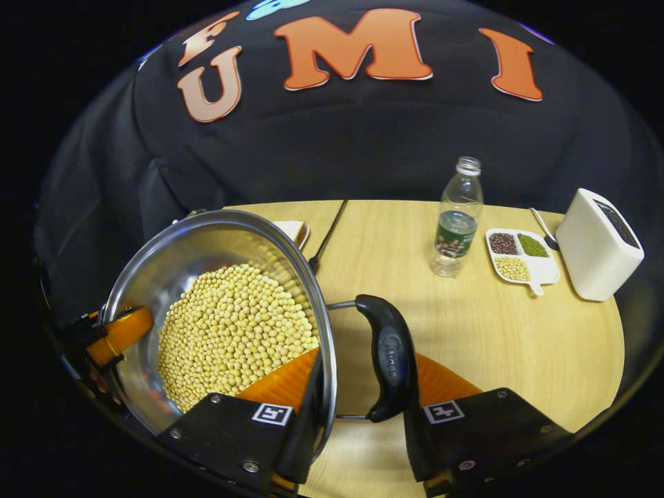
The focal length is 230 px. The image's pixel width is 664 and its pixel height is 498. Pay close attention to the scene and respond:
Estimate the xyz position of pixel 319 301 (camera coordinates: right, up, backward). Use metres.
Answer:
(-0.007, -0.031, -0.110)

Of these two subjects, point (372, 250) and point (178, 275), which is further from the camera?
point (372, 250)

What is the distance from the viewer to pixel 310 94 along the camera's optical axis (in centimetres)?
41.7

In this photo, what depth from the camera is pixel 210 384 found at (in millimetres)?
141

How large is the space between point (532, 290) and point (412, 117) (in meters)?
0.502

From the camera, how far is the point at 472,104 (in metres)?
0.347

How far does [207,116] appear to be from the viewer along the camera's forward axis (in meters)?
0.482

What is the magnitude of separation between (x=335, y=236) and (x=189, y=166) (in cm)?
65.7

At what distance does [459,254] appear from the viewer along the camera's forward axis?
0.292 m

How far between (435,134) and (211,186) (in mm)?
750

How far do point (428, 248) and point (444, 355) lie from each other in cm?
24.0

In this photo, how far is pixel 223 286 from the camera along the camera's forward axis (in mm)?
212

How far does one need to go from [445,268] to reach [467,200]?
0.144 metres

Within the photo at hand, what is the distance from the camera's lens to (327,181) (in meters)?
0.621

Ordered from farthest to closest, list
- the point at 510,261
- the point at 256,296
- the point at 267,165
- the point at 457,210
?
the point at 267,165 > the point at 510,261 > the point at 457,210 > the point at 256,296

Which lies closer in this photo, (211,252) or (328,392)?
(328,392)

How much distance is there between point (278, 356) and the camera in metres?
0.157

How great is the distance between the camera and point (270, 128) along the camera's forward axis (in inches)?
20.07

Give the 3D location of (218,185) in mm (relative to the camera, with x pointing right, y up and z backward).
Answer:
(-415, 260, -695)

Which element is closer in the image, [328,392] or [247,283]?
[328,392]

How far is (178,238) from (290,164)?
0.485 meters

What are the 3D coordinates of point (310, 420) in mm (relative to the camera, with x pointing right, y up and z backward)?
(-11, -76, -62)

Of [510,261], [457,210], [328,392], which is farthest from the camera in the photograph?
[510,261]
